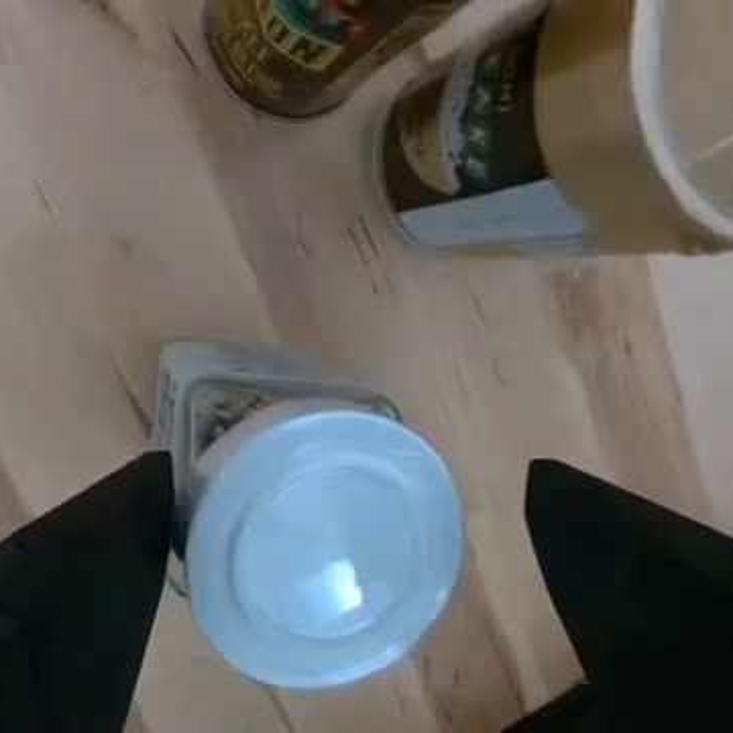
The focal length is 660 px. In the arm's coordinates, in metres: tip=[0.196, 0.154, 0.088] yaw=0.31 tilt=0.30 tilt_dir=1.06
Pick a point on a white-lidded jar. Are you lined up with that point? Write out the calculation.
White-lidded jar: at (318, 505)
Where the gripper would land: (356, 483)
Offset right in the image ≈ -0.009 m
Offset up in the image ≈ 0.000 m
Image right, in the arm's axes = (cos(yaw), sin(yaw)) = (cos(0.31), sin(0.31)) = (0.952, 0.305)
Image up, in the arm's axes = (-sin(yaw), cos(yaw)) = (-0.305, 0.952)
Move = offset right * image right + offset up * image up = -0.009 * (0.952, 0.305) + 0.000 * (-0.305, 0.952) = (-0.009, -0.003) m
Goal = tip + move = (0.196, 0.154) + (-0.009, -0.003) = (0.187, 0.151) m
Length of the move = sqrt((-0.009)^2 + (-0.003)^2) = 0.009 m
Lined up (within 0.02 m)? 0.009 < 0.02, so yes
